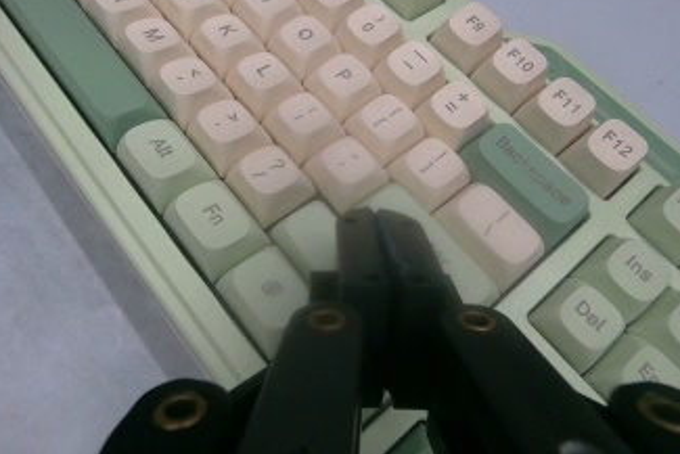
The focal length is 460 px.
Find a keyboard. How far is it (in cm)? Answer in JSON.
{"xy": [245, 109], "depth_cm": 12.5}
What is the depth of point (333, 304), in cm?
7.6
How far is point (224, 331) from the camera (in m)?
0.105
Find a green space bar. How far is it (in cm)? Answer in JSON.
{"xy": [107, 93], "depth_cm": 12.1}
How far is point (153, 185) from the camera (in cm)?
11.2
